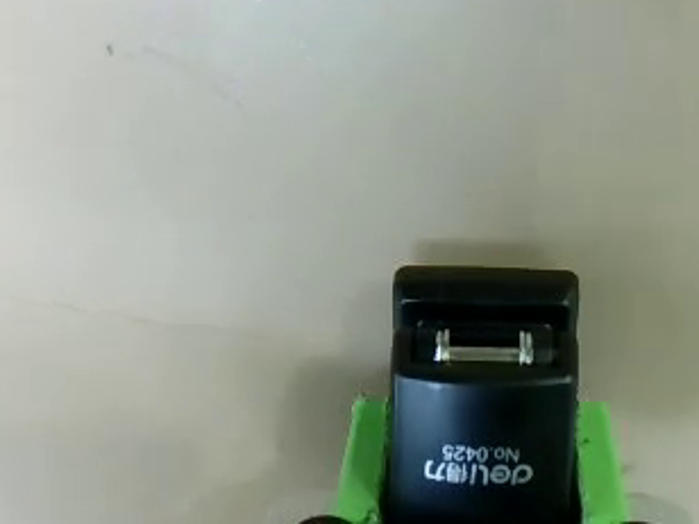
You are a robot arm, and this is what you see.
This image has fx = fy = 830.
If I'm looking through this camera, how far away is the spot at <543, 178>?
About 150mm
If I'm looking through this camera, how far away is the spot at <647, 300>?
About 157mm
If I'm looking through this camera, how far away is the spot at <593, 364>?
About 163mm
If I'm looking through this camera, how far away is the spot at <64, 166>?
About 164mm
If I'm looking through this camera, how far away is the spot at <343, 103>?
About 150mm
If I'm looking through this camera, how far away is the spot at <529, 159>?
About 149mm
